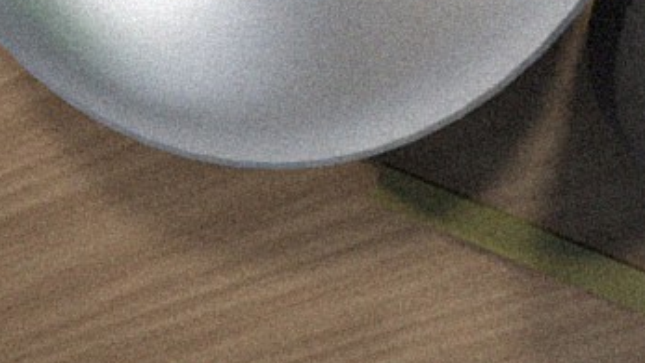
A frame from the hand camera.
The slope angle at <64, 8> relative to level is 49°.
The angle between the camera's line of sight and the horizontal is 67°.
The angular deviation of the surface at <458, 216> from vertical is 90°.
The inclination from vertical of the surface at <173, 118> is 33°.
